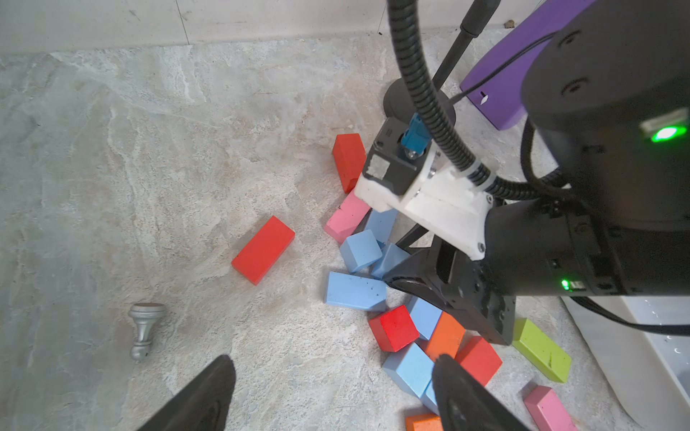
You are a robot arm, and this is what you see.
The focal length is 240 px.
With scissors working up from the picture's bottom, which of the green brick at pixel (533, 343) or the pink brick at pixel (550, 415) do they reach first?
the pink brick
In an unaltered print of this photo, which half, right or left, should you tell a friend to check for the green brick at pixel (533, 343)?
right
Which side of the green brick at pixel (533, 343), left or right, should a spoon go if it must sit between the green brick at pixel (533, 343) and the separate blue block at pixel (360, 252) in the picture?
left
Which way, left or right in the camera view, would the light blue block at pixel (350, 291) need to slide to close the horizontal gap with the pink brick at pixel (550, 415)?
right
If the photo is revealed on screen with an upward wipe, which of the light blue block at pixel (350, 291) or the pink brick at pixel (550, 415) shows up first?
the pink brick
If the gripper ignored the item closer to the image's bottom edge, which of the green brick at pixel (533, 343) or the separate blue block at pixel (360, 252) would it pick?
the separate blue block
